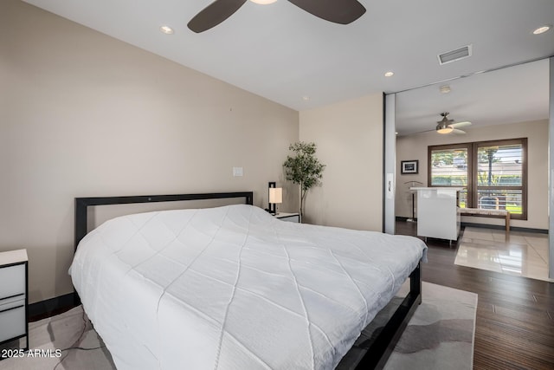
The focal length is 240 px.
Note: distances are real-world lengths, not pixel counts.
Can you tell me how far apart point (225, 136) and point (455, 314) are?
125 inches

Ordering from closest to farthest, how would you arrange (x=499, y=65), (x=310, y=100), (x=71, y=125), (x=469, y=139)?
1. (x=71, y=125)
2. (x=499, y=65)
3. (x=310, y=100)
4. (x=469, y=139)

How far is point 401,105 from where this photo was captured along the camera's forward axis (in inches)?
166

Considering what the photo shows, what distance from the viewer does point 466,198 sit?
5898 millimetres

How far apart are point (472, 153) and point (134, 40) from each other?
721 cm

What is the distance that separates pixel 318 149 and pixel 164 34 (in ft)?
9.58

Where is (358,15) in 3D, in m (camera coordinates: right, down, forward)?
(0.53, -1.10, 1.52)

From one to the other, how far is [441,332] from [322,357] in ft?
5.43

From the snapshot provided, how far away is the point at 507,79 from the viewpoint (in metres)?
3.22

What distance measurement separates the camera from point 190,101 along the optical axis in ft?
9.55

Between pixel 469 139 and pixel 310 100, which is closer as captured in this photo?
pixel 310 100

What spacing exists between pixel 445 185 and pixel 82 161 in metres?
7.42

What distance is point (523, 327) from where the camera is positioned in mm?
1852

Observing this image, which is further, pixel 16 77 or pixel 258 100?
pixel 258 100

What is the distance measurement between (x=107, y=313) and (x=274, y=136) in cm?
333

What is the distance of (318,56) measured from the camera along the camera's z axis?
2.68 m

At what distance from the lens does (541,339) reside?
1.72 m

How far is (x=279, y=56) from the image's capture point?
2.68 metres

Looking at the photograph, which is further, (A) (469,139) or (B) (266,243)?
(A) (469,139)

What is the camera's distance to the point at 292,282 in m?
1.15

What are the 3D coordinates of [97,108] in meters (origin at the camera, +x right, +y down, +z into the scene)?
(-1.71, -0.72, 2.23)

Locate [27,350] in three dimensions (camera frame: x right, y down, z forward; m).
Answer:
(-1.66, 1.10, 1.56)

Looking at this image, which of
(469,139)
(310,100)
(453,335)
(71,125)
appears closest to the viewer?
(453,335)
